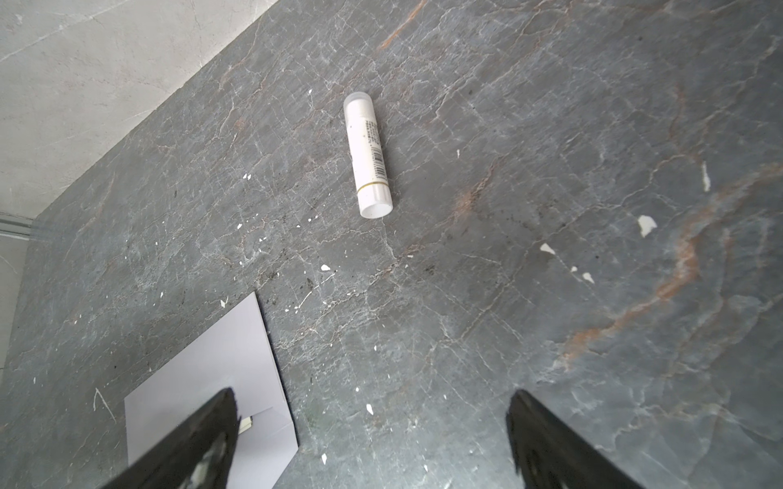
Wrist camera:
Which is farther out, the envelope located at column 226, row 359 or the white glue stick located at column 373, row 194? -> envelope
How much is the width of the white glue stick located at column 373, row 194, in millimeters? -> 23
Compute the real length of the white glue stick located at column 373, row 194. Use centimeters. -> 10.0
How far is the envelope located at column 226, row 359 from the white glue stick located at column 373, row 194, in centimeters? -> 19.9
